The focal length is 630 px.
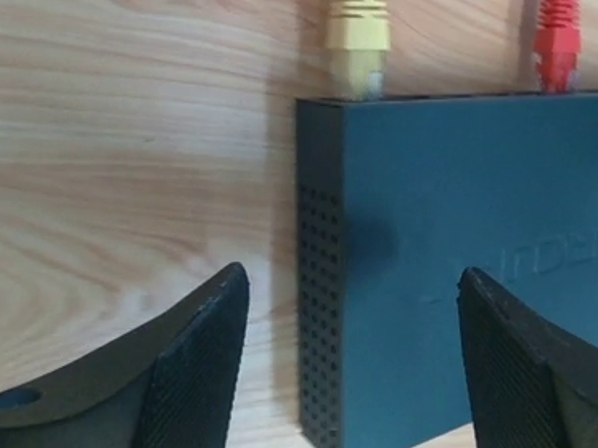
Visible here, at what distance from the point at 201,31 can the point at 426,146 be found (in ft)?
0.202

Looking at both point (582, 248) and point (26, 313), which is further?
point (582, 248)

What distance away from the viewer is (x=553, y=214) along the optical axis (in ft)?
0.614

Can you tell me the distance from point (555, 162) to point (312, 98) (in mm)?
78

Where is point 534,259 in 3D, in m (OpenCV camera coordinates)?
(0.072, 0.011, 0.187)

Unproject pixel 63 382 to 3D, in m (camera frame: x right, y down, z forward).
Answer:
(-0.030, 0.020, 0.084)

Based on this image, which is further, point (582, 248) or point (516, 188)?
point (582, 248)

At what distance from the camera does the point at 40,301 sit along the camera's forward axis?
0.481ft

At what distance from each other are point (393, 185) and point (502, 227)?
0.043 m

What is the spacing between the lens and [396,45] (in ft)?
0.574

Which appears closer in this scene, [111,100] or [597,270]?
[111,100]

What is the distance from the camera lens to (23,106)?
0.442ft

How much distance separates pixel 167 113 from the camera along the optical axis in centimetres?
14.9

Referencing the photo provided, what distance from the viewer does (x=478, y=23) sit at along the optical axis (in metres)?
0.187

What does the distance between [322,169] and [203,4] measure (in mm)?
48

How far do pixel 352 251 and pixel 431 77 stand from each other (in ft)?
0.212

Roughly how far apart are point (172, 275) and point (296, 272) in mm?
34

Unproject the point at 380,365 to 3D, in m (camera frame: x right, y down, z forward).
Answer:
(0.022, 0.037, 0.166)

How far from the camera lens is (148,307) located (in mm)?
159

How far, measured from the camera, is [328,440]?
172 mm

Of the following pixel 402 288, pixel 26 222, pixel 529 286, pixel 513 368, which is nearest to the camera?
pixel 513 368

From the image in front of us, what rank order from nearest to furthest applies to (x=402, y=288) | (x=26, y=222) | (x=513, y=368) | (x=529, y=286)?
1. (x=513, y=368)
2. (x=26, y=222)
3. (x=402, y=288)
4. (x=529, y=286)

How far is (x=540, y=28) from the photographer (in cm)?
18.9
